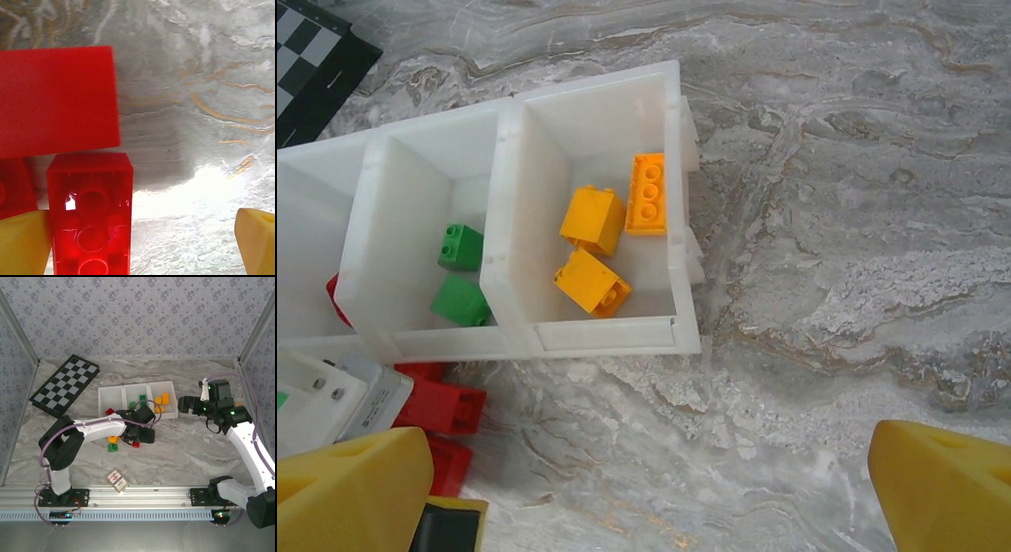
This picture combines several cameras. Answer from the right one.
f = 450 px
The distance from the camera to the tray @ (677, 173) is 10.4 inches.
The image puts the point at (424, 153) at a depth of 14.4 inches.
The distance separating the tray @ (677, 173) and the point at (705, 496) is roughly 7.9 inches.
